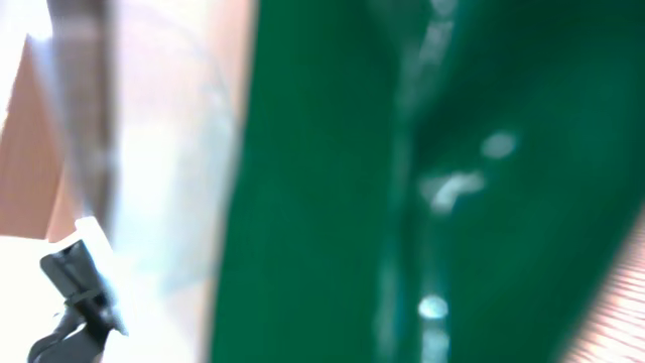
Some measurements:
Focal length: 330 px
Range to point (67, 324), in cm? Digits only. 33.3
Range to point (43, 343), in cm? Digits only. 32.6
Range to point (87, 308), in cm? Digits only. 34.1
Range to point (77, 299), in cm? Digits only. 33.5
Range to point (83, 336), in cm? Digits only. 33.3
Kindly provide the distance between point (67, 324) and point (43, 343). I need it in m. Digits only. 0.025
